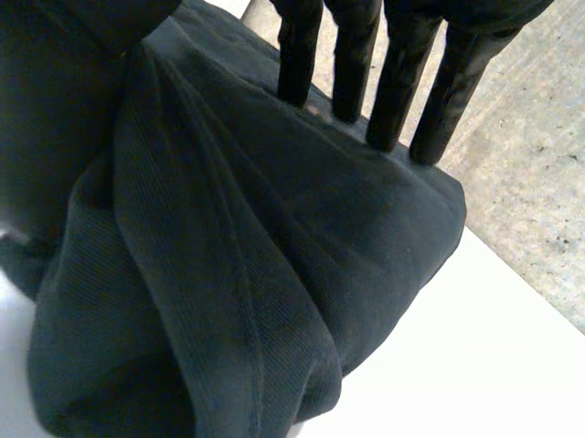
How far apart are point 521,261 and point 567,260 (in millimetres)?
55

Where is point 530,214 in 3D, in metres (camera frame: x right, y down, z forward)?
(0.355, -0.002, 0.524)

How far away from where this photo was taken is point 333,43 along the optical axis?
0.711 m

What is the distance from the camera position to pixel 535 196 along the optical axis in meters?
0.521

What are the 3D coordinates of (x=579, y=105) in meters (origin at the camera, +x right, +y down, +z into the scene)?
(0.397, -0.152, 0.489)

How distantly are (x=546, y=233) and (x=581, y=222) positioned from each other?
0.043 m

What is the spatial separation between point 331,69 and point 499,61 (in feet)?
0.978

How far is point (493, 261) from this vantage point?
0.486 metres

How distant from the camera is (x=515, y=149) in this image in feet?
1.751

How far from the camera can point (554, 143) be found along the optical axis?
0.506m

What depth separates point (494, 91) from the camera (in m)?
0.548

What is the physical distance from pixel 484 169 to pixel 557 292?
204 mm

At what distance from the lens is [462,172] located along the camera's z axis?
57.8cm

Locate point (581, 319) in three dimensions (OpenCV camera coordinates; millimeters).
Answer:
(404, 144, 492)

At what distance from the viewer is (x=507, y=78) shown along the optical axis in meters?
0.537

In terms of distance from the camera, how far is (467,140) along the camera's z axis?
572 millimetres
